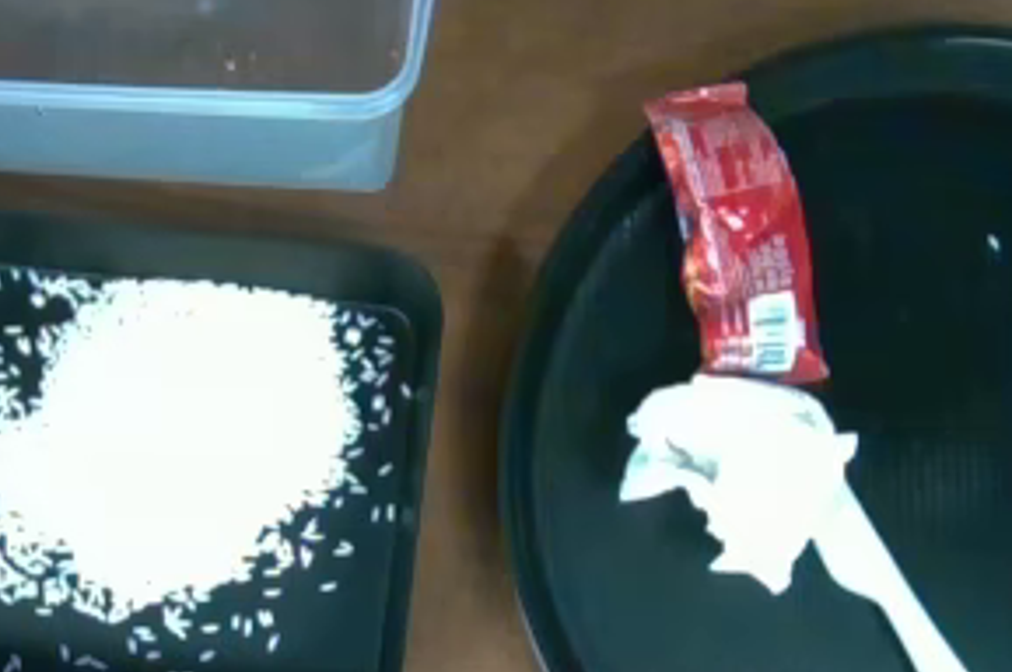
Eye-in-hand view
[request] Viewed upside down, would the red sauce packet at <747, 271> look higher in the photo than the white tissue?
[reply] No.
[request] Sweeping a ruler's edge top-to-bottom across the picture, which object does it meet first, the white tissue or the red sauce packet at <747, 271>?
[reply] The red sauce packet.
